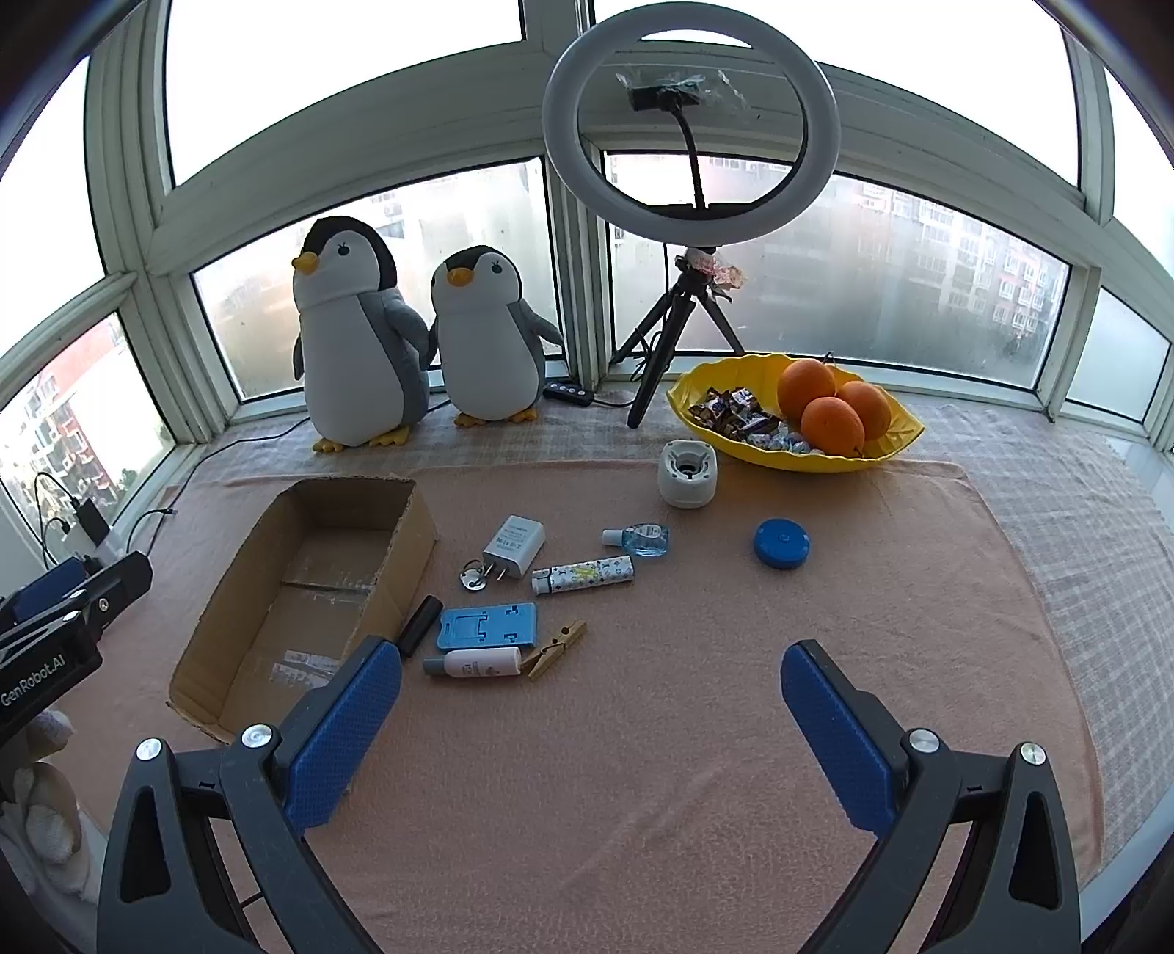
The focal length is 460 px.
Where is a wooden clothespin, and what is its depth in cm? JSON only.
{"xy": [557, 646], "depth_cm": 31.5}
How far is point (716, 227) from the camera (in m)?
0.362
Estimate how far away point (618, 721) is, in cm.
28.1
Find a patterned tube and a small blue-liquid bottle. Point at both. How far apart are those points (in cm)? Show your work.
Patterned tube: at (582, 573), depth ≈ 36.1 cm
Small blue-liquid bottle: at (638, 539), depth ≈ 37.6 cm
Offset across the image ≈ 5.3 cm
Depth offset = 37.6 - 36.1 = 1.5 cm
Distance = √(offset across the image² + depth offset²) = √(5.3² + 1.5²) = 5.5 cm
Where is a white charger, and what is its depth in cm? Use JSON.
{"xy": [515, 545], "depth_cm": 37.0}
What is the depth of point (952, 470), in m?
0.428
